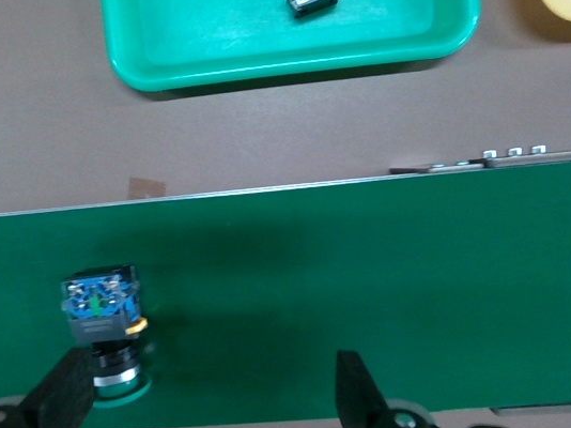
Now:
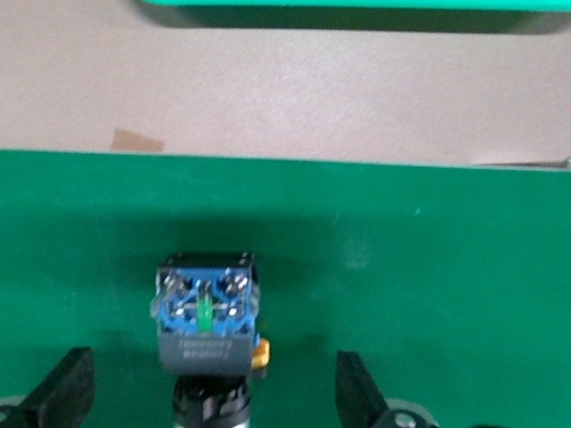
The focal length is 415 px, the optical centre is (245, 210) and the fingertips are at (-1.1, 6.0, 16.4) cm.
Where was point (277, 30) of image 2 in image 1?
[236, 93]
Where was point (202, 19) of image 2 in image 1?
[182, 93]
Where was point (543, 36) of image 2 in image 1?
[425, 71]
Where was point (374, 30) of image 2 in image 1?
[306, 83]
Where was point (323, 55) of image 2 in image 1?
[271, 105]
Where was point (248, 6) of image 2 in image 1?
[212, 84]
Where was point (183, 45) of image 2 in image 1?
[171, 113]
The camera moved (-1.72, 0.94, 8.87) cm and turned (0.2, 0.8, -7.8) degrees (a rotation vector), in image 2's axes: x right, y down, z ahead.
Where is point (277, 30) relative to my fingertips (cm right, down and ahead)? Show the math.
In image 1: (236, 93)
Lens distortion: small
Corrected for the turn = (236, 93) rotated by (-0.2, -0.8, 7.8) degrees = (246, 94)
Disparity in y = 94 - 30 = 64 px
Pixels from centre = 94 - 210 = -116 px
Depth = (focal length · move down - pixels from centre · move ahead) / disparity = (415 · 0.94 - (-116) · 8.87) / 64 = (390.1 - (-1028.92)) / 64 = 1419.02 / 64 = 22.2 cm
Right of the camera = (x - centre x) · depth / focal length = (277 - 245) · 22.2 / 415 = 1.7 cm
Down from the camera = (y - centre y) · depth / focal length = (30 - 210) · 22.2 / 415 = -9.6 cm
From the fingertips = (right, down, depth) - fingertips = (1.7, -9.6, 22.2) - (-1.1, 6.0, 16.4) = (2.8, -15.6, 5.8) cm
Is that point where the fingertips would close? no
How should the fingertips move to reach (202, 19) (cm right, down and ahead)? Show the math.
In image 1: (182, 93)
Lens distortion: small
Corrected for the turn = (182, 93) rotated by (-0.2, -0.8, 7.8) degrees = (193, 86)
Disparity in y = 86 - 19 = 67 px
Pixels from centre = 86 - 210 = -124 px
Depth = (focal length · move down - pixels from centre · move ahead) / disparity = (415 · 0.94 - (-124) · 8.87) / 67 = (390.1 - (-1099.88)) / 67 = 1489.98 / 67 = 22.2 cm
Right of the camera = (x - centre x) · depth / focal length = (202 - 245) · 22.2 / 415 = -2.3 cm
Down from the camera = (y - centre y) · depth / focal length = (19 - 210) · 22.2 / 415 = -10.2 cm
From the fingertips = (right, down, depth) - fingertips = (-2.3, -10.2, 22.2) - (-1.1, 6.0, 16.4) = (-1.2, -16.2, 5.8) cm
Is that point where the fingertips would close? no
